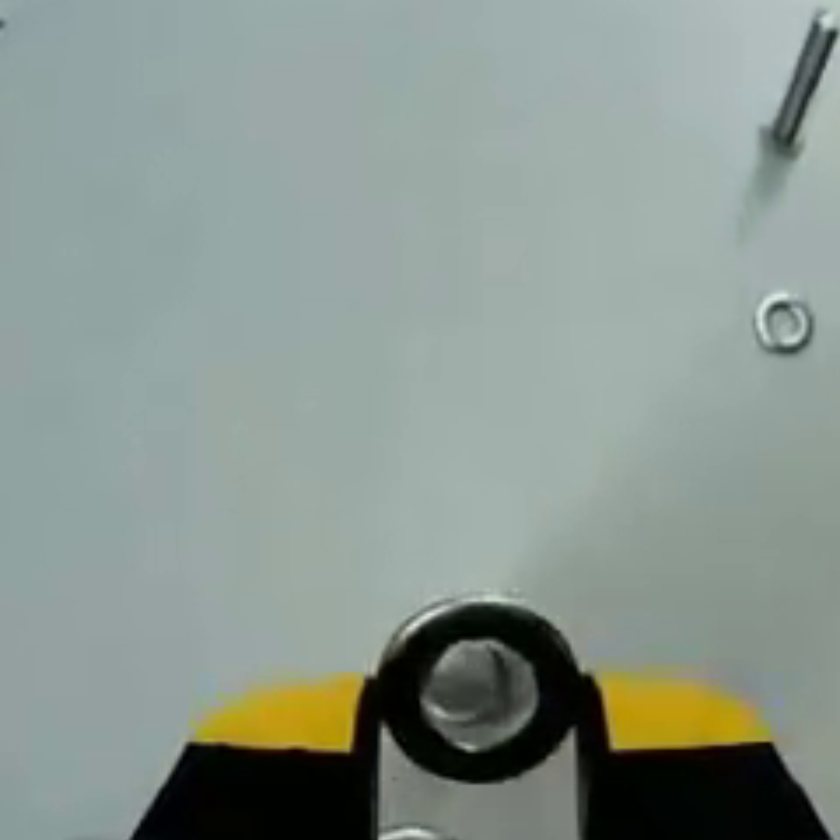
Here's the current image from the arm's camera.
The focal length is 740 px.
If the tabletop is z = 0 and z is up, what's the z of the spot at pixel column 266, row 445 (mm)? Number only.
0
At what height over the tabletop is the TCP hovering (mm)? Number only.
77
